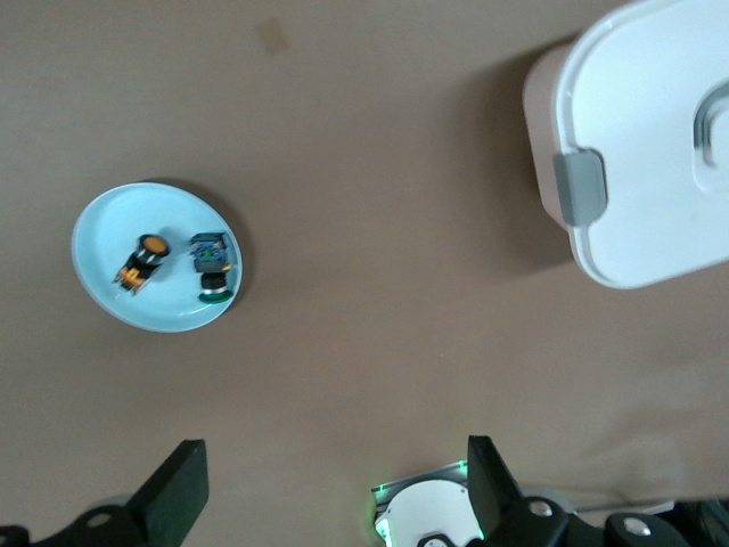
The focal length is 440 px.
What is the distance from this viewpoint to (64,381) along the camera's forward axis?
1.913 feet

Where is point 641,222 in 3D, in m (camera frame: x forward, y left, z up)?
(0.376, -0.235, 0.048)

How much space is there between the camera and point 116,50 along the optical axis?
1.409 ft

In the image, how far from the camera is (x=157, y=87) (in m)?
0.445

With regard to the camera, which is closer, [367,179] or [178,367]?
[367,179]

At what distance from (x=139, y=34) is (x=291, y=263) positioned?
0.277 m

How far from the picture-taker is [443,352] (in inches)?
23.84

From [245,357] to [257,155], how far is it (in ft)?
0.869

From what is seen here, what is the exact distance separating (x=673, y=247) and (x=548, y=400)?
1.111 feet

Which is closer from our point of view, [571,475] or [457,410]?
[457,410]

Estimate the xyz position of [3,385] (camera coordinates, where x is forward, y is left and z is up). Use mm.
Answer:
(579, 481, -142)

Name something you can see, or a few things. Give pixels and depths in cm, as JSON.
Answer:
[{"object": "switch", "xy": [145, 256], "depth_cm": 48.0}, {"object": "plate", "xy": [171, 211], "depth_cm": 49.7}]

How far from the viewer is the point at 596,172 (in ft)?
1.158

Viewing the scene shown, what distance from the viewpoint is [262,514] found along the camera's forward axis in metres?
0.713

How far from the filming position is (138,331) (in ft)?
1.837

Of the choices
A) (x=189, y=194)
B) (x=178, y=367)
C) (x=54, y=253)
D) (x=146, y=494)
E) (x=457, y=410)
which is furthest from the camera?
(x=457, y=410)

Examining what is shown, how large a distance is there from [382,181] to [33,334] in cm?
47.6

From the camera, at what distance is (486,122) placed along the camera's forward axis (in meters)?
0.483
